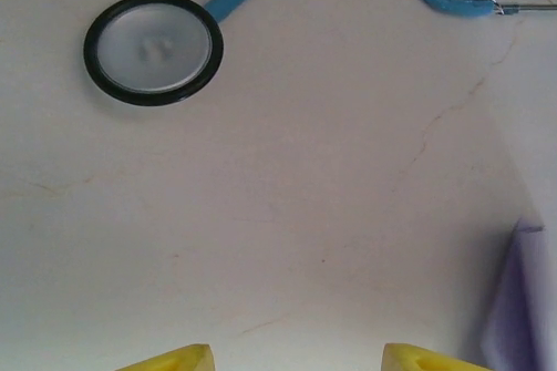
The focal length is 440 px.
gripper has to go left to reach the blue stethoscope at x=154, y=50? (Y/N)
Y
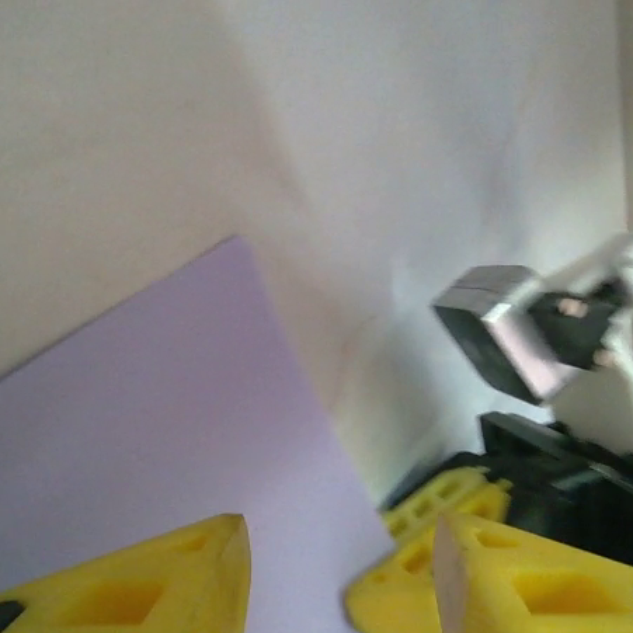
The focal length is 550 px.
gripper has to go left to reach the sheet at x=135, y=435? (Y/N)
Y
